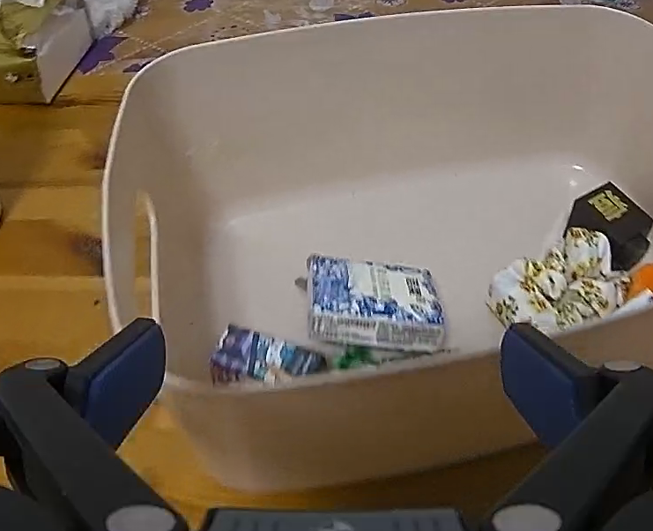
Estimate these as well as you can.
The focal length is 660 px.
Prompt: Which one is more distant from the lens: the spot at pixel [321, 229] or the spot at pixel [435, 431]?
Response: the spot at pixel [321, 229]

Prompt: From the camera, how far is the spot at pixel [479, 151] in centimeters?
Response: 39.7 centimeters

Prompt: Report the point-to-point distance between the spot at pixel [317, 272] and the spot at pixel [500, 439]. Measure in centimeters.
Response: 11.9 centimeters

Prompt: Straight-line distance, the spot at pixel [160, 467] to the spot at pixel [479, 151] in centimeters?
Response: 26.1 centimeters

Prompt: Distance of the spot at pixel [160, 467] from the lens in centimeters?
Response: 29.4 centimeters

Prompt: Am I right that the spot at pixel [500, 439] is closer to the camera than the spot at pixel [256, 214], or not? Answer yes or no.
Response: yes

